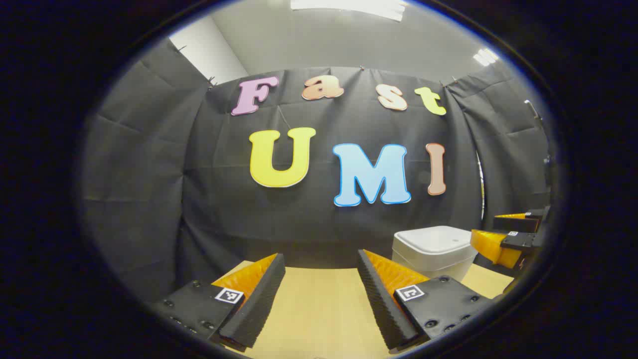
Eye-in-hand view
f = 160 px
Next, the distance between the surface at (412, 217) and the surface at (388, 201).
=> Approx. 0.144 m
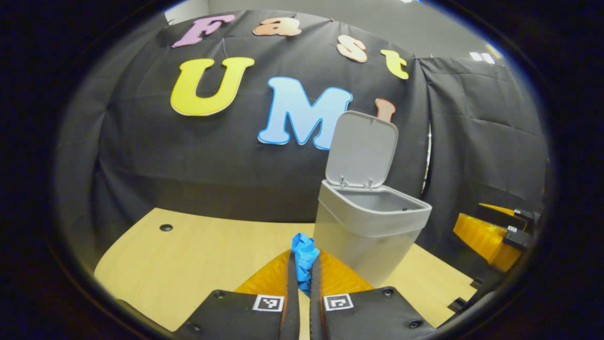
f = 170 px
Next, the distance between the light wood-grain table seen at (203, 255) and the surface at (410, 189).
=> Approx. 1.261 m
